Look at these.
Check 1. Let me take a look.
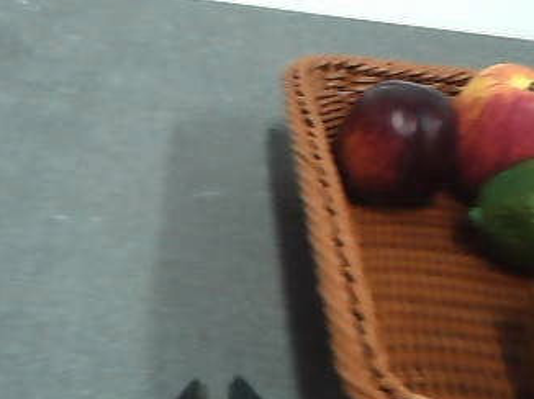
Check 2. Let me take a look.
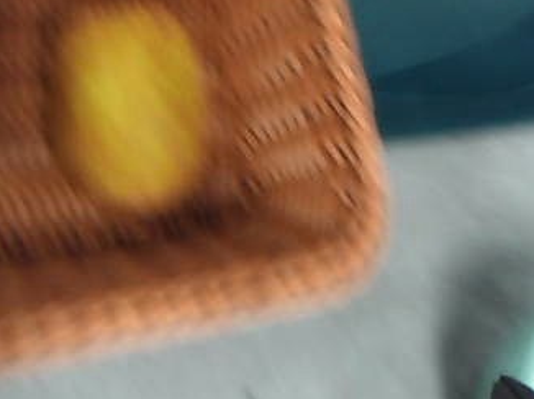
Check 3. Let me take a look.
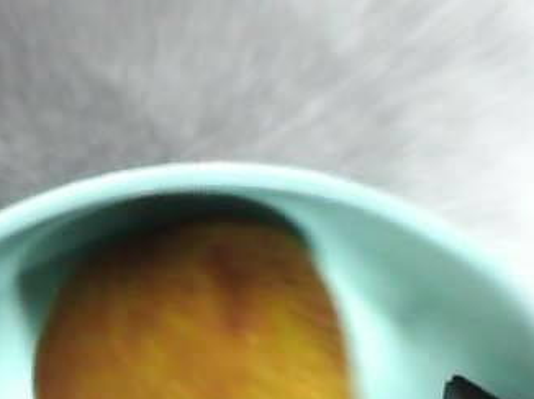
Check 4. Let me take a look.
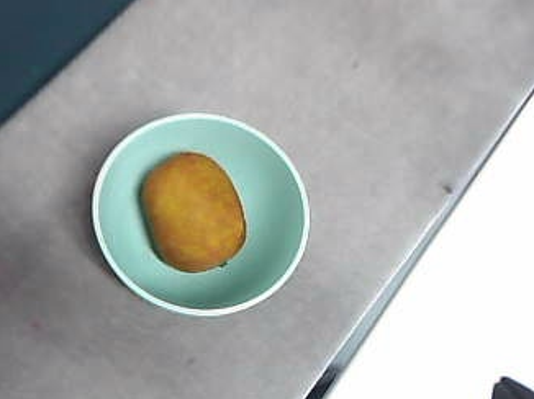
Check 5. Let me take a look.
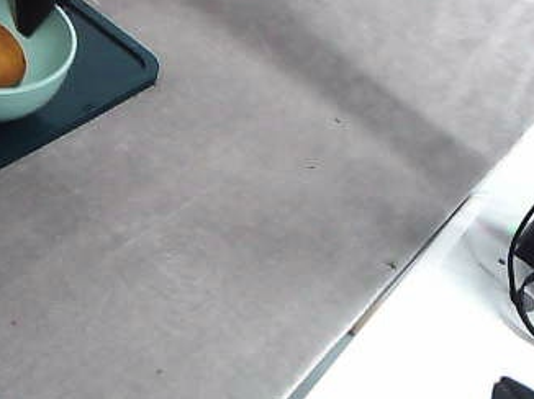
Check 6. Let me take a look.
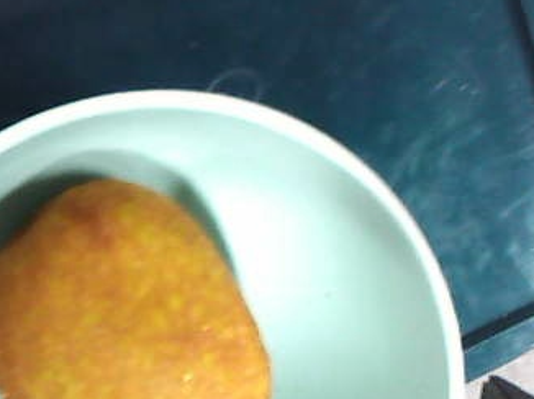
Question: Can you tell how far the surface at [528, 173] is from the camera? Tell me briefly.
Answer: Around 22.4 centimetres.

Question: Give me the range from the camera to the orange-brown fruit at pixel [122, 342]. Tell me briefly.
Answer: Depth: 14.1 centimetres.

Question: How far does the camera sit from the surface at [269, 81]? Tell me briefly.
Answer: About 20.0 centimetres from the camera.

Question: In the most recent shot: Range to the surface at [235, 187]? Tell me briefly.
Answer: Roughly 17.1 centimetres from the viewpoint.

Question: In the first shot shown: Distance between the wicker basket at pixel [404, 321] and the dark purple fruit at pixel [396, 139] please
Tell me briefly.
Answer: Looks like 9.8 centimetres.

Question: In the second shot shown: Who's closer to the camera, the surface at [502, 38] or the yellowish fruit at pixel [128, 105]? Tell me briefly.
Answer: Going with the yellowish fruit at pixel [128, 105].

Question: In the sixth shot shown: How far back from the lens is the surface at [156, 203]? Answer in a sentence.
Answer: The camera is 15.4 centimetres from the surface at [156, 203].

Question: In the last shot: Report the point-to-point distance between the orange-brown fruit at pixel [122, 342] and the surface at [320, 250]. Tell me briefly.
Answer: Just about 5.3 centimetres.

